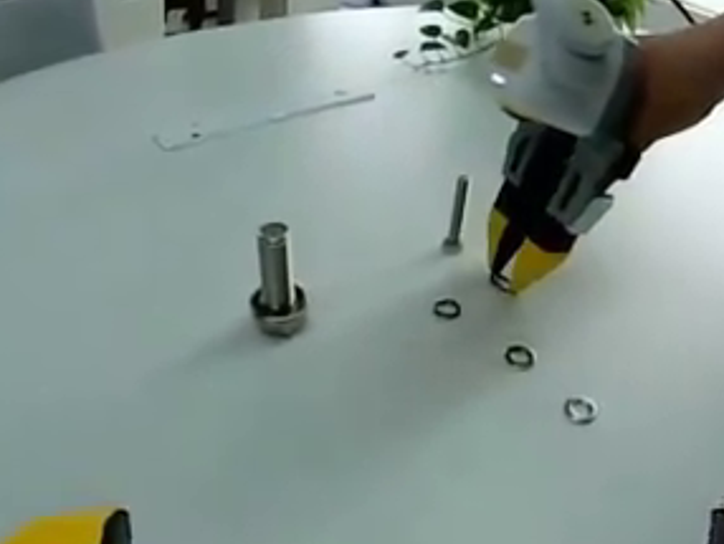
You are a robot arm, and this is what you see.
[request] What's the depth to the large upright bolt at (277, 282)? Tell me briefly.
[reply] Approximately 30.2 cm.
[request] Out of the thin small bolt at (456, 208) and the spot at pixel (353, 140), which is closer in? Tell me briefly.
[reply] The thin small bolt at (456, 208).
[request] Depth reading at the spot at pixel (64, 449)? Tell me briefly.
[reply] Somewhere near 23.8 cm.
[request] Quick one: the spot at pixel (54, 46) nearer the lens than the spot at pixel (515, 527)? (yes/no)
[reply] No
